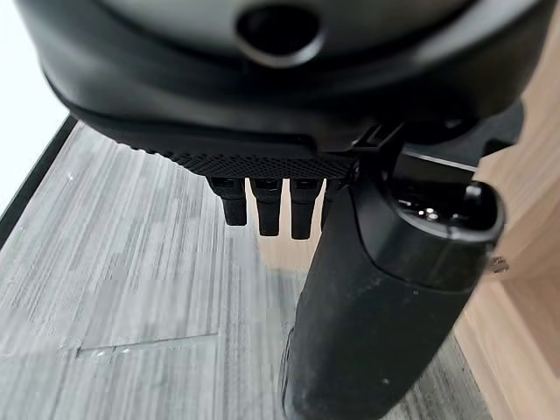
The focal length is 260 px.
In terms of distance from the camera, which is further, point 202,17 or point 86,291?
point 86,291

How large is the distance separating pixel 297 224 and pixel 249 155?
101 mm

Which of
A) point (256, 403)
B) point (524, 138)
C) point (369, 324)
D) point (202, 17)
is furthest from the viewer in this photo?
point (256, 403)

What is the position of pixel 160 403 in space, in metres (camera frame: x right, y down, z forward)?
(-0.258, 0.363, 0.525)

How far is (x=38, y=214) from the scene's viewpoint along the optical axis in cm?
86.9

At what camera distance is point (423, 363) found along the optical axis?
0.065 metres

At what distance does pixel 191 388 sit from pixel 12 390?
0.394 meters

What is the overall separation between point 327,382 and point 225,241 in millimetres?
709

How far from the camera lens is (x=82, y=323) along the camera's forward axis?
0.634 m

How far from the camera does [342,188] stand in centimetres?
6.8

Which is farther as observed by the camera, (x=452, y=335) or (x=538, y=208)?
(x=452, y=335)

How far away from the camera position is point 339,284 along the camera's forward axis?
63 millimetres

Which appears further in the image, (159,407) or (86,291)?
(86,291)

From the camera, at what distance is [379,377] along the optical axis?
0.068m

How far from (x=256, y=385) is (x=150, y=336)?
0.882 feet

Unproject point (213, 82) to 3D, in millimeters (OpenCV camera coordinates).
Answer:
(-14, -24, 46)

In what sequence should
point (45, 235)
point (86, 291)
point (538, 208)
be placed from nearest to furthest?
point (538, 208), point (86, 291), point (45, 235)

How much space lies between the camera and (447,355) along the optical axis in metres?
0.544

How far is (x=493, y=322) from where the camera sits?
1.692 ft

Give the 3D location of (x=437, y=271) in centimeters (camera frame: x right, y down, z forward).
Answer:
(2.9, 1.0, 5.2)

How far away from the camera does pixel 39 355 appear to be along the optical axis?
0.593 meters

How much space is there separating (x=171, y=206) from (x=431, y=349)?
89.9cm

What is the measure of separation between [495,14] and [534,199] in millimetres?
486
